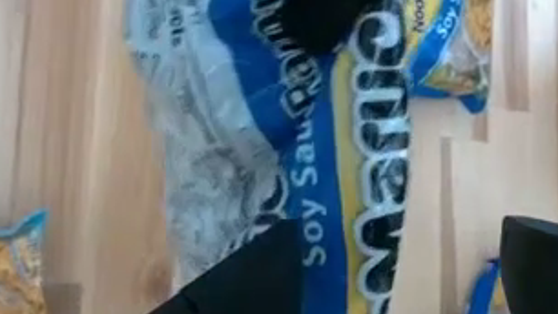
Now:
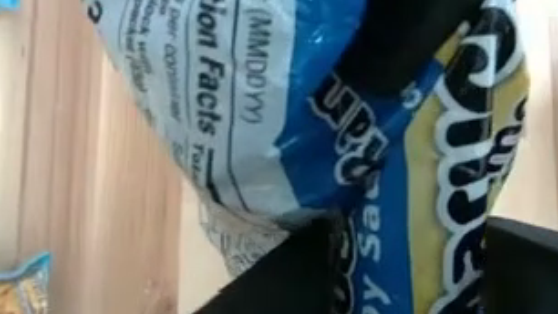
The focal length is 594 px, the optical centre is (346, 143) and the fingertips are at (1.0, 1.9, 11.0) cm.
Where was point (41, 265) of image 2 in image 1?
[35, 224]
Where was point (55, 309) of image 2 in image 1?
[49, 268]
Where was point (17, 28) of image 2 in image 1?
out of view
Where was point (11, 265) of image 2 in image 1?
[6, 223]
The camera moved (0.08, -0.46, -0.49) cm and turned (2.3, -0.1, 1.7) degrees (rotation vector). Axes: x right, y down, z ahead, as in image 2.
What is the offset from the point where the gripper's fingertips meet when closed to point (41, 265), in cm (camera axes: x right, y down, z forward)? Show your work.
Match in image 1: (35, 224)
Lens distortion: small
Corrected for the turn = (35, 224) rotated by (-2.3, 0.1, -1.7) degrees = (37, 258)
Disparity in y = 258 - 265 = -7 px, too small to triangulate
Depth by eye ≈ 25.9 cm
Right of the camera ≈ -13.5 cm
Down from the camera ≈ 5.4 cm
From the fingertips = (right, down, depth) - fingertips = (-13.5, 5.4, 25.9) - (1.0, 1.9, 11.0) = (-14.5, 3.5, 14.9) cm
Is that point where the fingertips would close? no
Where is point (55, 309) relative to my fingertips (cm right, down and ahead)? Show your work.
Match in image 1: (49, 268)
Lens distortion: small
Corrected for the turn = (49, 268) rotated by (-2.3, 0.1, -1.7) degrees = (52, 302)
Disparity in y = 302 - 309 = -7 px, too small to triangulate
Depth by eye ≈ 27.5 cm
Right of the camera = (x - centre x) × depth / focal length = (55 - 346) × 27.5 / 594 = -13.5 cm
Down from the camera = (y - centre y) × depth / focal length = (309 - 143) × 27.5 / 594 = 7.7 cm
From the fingertips = (right, down, depth) - fingertips = (-13.5, 7.7, 27.5) - (1.0, 1.9, 11.0) = (-14.5, 5.8, 16.5) cm
Is that point where the fingertips would close? no
